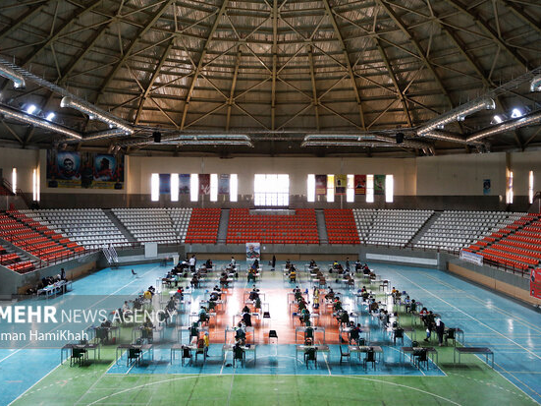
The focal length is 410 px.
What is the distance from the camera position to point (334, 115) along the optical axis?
44948 millimetres

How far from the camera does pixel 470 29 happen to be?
2988 cm

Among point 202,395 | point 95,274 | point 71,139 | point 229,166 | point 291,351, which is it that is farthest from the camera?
point 229,166

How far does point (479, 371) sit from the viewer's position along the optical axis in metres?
15.4

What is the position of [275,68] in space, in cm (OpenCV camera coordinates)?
(46, -1245, 3828)

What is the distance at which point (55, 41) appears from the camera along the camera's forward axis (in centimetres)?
2949

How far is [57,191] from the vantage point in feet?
147

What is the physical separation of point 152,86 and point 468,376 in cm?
3498

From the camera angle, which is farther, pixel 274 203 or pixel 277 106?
pixel 274 203

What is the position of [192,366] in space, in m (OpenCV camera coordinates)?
(-2.96, 6.22, 15.76)

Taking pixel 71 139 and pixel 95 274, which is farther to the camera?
pixel 71 139

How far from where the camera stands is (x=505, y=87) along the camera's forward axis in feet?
83.6

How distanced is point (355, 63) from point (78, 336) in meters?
29.4

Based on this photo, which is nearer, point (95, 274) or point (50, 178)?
point (95, 274)

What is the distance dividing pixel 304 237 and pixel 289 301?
69.9 feet

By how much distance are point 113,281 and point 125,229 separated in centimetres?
1417

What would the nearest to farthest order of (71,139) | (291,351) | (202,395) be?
(202,395)
(291,351)
(71,139)

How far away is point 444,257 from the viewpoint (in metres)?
38.8

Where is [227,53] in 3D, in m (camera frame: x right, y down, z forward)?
(-3.88, -13.42, 37.17)

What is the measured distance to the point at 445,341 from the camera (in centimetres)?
1822

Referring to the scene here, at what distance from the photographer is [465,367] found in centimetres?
1579

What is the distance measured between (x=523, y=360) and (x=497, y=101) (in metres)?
26.9

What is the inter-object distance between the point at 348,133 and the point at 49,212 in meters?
30.2
